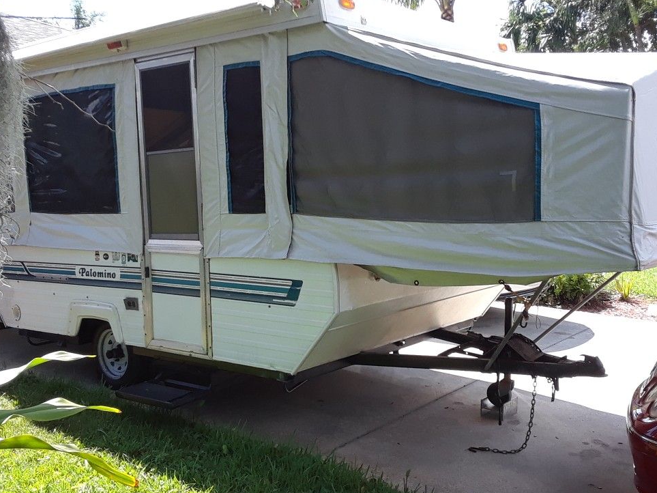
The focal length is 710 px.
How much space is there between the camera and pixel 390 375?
6.68 meters

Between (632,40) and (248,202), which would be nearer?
(248,202)

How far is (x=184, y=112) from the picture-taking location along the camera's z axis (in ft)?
17.5

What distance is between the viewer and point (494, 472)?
453cm

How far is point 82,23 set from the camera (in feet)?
18.3

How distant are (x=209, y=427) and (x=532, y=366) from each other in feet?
7.62

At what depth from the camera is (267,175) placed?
4.85 m

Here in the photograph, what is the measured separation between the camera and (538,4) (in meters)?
23.4

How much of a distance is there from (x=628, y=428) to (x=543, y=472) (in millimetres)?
990

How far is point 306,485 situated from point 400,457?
2.88 feet

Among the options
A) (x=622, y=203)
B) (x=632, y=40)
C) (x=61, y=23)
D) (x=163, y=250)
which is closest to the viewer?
(x=622, y=203)

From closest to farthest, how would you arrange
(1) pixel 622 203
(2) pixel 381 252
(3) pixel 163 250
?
(1) pixel 622 203, (2) pixel 381 252, (3) pixel 163 250

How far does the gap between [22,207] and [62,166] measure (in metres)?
0.68

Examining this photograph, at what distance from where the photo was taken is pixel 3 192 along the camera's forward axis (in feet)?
8.78

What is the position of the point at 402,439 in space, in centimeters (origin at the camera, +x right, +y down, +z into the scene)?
(53, 139, 511)

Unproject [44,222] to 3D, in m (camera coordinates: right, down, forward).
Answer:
(-2.46, -0.21, 6.24)

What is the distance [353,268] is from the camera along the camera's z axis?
4663 millimetres

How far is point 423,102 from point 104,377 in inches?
152

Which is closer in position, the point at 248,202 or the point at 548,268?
the point at 548,268

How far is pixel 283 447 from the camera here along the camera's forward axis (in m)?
4.71

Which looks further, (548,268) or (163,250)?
(163,250)

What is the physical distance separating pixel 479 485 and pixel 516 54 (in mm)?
2878

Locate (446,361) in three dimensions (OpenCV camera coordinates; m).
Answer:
(0.83, 0.81, 4.95)
